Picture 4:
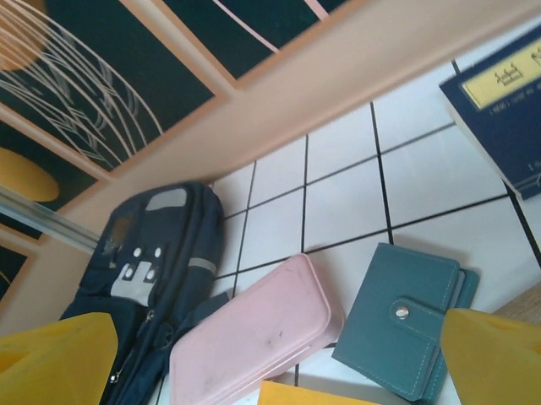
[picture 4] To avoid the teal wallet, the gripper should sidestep left.
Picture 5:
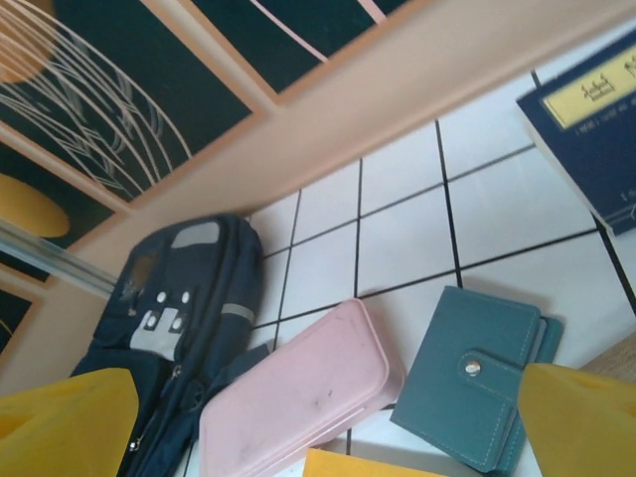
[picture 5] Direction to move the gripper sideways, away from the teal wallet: left.
